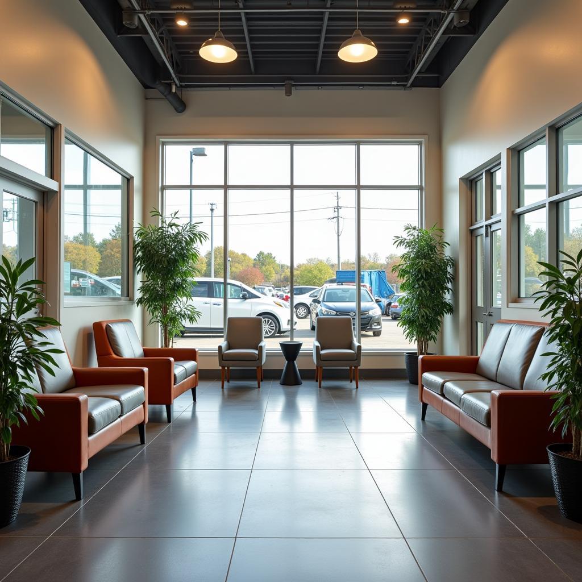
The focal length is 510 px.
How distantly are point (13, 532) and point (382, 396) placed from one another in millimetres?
4677

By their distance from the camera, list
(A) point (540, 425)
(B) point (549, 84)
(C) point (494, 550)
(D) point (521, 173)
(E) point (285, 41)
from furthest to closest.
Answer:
(E) point (285, 41), (D) point (521, 173), (B) point (549, 84), (A) point (540, 425), (C) point (494, 550)

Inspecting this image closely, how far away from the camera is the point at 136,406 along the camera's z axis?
14.2 ft

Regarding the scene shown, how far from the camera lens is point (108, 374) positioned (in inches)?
178

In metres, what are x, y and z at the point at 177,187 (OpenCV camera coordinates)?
(-1.83, -1.67, 8.24)

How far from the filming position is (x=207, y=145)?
8.29 meters

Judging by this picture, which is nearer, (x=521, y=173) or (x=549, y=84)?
(x=549, y=84)

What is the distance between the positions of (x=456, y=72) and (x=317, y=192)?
8.75ft

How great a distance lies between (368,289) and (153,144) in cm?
416

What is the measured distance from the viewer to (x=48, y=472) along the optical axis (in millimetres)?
3389

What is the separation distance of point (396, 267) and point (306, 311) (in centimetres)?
161

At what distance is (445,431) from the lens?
4902 mm

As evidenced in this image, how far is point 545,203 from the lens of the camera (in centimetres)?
492

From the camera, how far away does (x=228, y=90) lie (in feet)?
26.6

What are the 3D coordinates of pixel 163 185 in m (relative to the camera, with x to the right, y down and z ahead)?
(-2.06, -1.70, 8.25)

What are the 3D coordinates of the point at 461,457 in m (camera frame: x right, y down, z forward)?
(1.36, 1.33, 4.09)

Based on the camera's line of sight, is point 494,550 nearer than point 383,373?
Yes

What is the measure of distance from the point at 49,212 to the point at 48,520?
123 inches

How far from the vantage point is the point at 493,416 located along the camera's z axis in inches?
137

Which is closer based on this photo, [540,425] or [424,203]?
[540,425]

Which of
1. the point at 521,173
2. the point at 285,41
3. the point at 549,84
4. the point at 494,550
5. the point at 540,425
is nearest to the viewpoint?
the point at 494,550

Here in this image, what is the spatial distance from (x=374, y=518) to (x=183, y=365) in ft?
11.4

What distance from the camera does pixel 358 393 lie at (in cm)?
688
